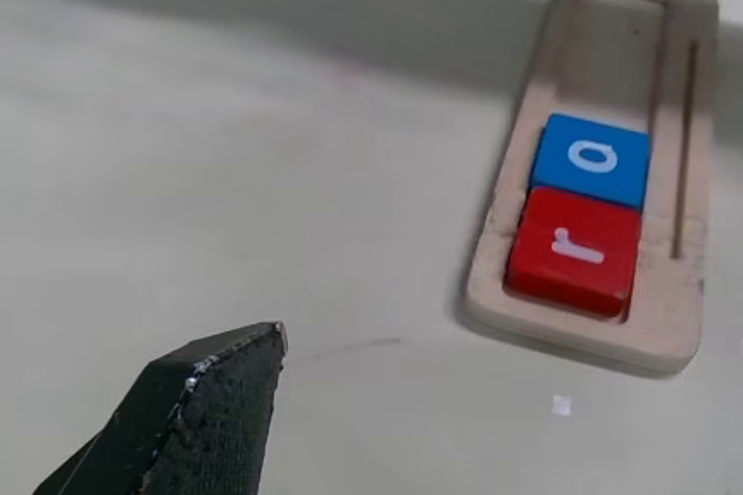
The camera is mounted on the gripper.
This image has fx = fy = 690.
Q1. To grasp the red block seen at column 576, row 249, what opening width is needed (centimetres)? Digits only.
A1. 2.9

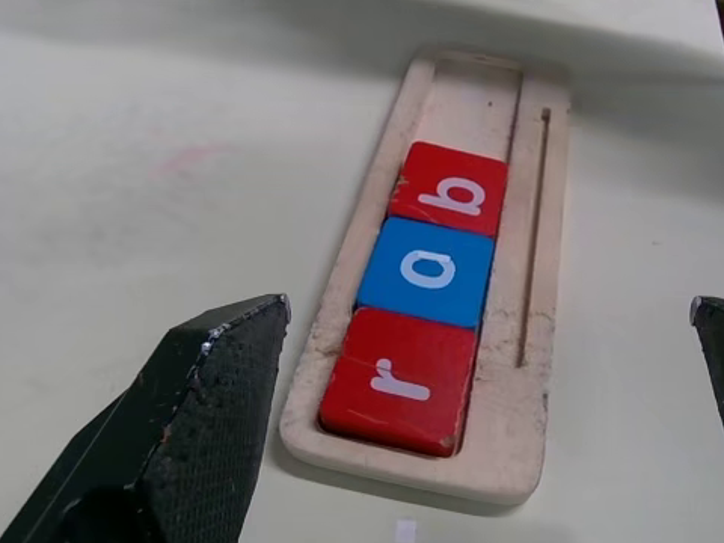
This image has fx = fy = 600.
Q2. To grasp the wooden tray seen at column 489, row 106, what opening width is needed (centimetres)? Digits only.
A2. 5.8

